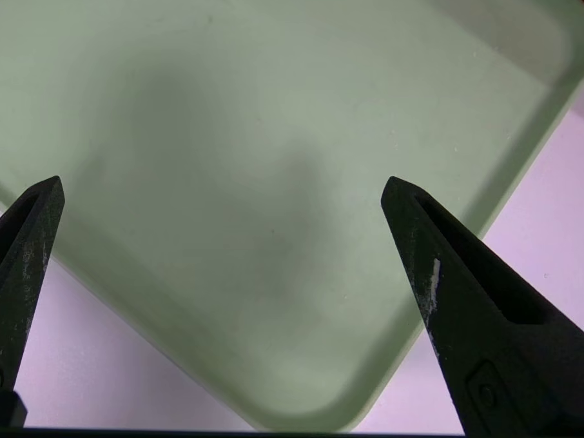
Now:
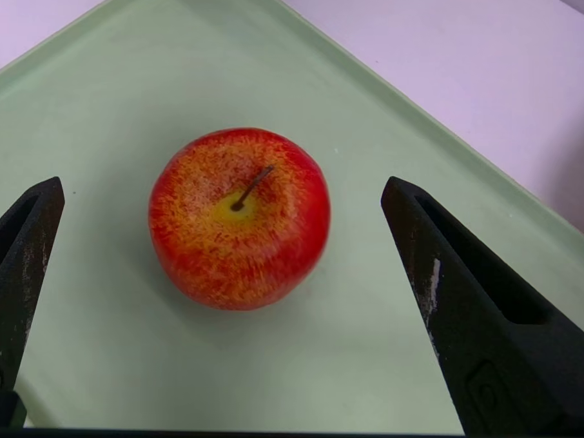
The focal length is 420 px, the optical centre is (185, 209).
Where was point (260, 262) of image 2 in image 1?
out of view
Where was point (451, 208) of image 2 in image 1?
out of view
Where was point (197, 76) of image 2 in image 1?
out of view
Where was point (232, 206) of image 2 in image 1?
out of view
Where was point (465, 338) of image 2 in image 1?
on the gripper
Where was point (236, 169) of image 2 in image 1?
out of view
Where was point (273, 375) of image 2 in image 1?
[183, 100]
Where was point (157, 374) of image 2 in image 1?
[68, 110]
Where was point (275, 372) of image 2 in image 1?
[184, 97]
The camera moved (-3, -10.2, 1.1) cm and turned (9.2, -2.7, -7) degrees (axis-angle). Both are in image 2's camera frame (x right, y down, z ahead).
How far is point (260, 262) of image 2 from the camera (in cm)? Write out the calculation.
Same point in image 1: out of view, so can't triangulate
Depth ≈ 15.3 cm
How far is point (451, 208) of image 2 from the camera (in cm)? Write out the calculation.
Same point in image 1: out of view, so can't triangulate
Depth ≈ 23.9 cm
